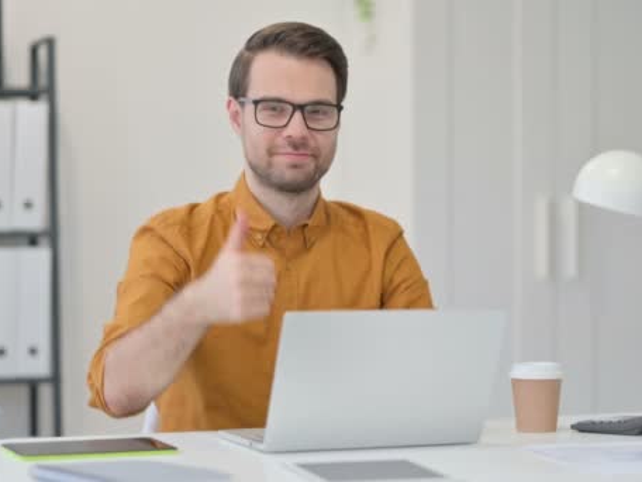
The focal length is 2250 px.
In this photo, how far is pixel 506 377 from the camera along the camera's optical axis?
5.95 meters

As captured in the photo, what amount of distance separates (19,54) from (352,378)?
3.60 metres

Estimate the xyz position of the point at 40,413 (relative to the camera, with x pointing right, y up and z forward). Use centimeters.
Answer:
(-80, -49, 641)

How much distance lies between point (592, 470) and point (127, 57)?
3.88 meters

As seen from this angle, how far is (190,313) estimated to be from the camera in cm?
312

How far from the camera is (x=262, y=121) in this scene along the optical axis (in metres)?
3.83

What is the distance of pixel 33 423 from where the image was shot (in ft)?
20.7

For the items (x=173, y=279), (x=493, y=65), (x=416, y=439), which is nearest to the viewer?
(x=416, y=439)

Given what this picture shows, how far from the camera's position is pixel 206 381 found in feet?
12.6

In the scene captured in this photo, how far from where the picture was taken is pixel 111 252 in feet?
21.4

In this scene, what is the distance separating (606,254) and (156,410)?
2.51m

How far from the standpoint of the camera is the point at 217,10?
21.9ft

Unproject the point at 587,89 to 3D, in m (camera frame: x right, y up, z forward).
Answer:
(0.72, 0.41, 6.07)

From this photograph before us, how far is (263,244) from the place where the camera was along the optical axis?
3963 millimetres

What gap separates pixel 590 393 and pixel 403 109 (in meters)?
0.96

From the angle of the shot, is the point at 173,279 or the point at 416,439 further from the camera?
the point at 173,279

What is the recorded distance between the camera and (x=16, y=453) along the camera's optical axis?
3.02 m

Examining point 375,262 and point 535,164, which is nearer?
point 375,262

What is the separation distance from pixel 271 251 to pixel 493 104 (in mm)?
2092

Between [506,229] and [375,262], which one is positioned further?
[506,229]

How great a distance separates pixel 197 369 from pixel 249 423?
0.13 meters

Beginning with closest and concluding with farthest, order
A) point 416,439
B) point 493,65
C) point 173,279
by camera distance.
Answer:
point 416,439
point 173,279
point 493,65

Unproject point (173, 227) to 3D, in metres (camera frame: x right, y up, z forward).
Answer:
(-0.25, 0.02, 3.87)
